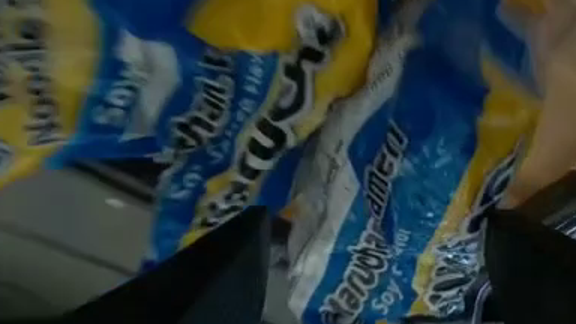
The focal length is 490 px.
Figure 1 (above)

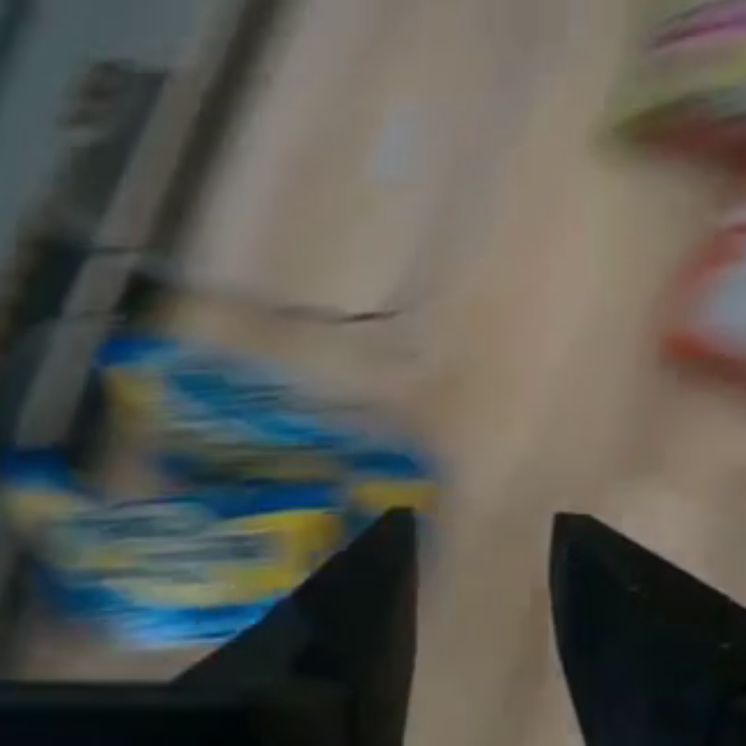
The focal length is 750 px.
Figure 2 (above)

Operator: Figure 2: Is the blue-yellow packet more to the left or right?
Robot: left
